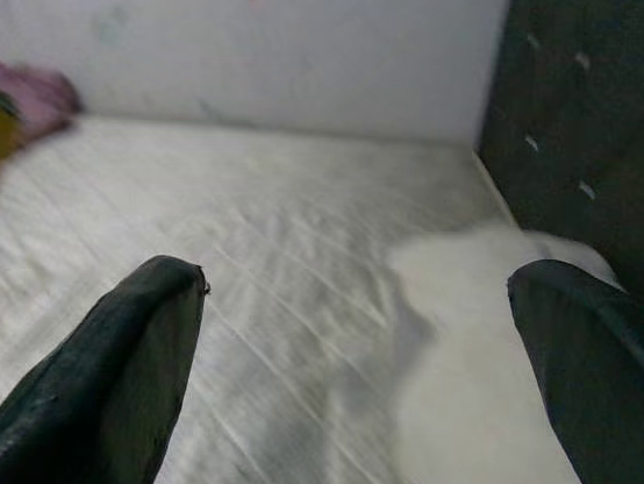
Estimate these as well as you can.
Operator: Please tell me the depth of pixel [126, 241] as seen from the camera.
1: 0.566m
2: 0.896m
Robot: 2
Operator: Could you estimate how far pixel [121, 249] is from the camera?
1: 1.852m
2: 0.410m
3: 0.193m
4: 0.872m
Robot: 4
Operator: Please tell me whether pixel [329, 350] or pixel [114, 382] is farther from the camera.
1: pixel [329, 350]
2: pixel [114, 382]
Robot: 1
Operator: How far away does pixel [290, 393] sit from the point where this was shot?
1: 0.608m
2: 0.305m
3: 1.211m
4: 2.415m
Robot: 1
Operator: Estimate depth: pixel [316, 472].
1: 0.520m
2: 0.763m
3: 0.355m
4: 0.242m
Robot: 1
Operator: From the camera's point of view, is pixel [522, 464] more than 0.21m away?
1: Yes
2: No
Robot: 1
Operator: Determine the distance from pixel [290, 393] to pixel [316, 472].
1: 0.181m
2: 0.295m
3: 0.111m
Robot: 3
